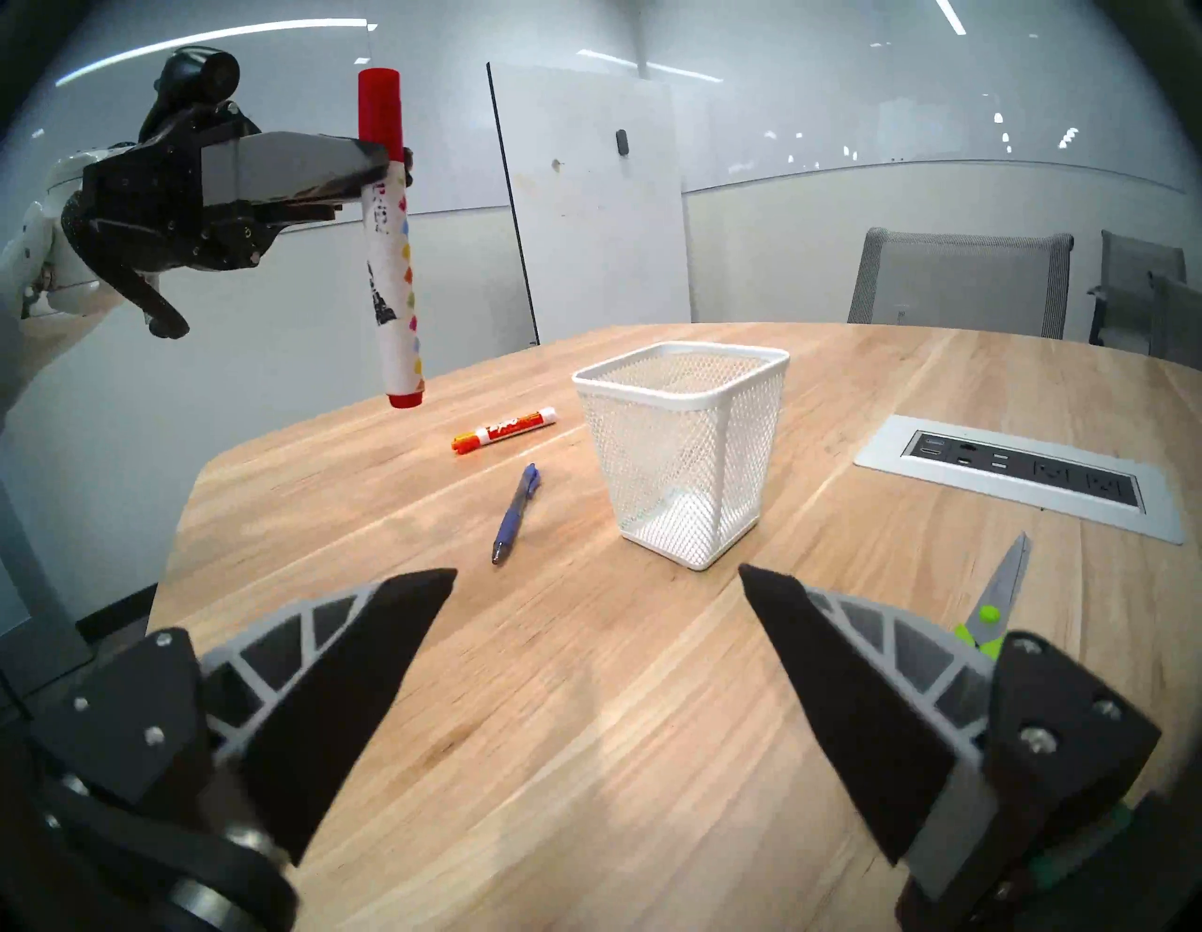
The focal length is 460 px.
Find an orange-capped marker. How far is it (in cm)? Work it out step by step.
Pixel: (486, 435)
Opposite edges: (452, 447), (555, 412)
Apparent span = sqrt((555 - 452)**2 + (447 - 412)**2) = 109 px
True span ~ 12.0 cm
Distance from the camera = focal length * true span / apparent span = 460 * 12.0 / 109 = 50.6 cm
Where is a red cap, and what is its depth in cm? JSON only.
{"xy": [377, 82], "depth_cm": 14.5}
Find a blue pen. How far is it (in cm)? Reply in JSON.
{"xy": [511, 522], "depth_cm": 31.9}
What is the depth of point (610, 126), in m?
2.16
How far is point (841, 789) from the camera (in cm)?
13.9
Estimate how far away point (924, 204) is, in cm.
188.2
